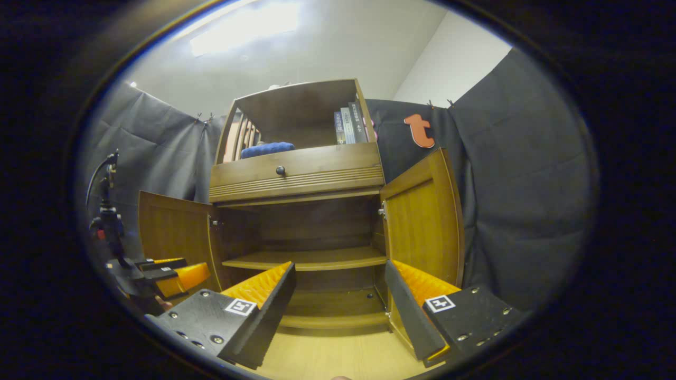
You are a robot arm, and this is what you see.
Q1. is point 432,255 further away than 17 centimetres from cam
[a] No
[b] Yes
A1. [b] Yes

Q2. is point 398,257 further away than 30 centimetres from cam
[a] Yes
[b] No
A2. [a] Yes

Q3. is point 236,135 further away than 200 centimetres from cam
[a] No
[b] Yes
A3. [a] No

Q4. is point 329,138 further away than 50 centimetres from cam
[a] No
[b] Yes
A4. [b] Yes

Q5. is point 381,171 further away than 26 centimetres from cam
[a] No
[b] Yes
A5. [b] Yes

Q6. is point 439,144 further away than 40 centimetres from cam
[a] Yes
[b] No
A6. [a] Yes

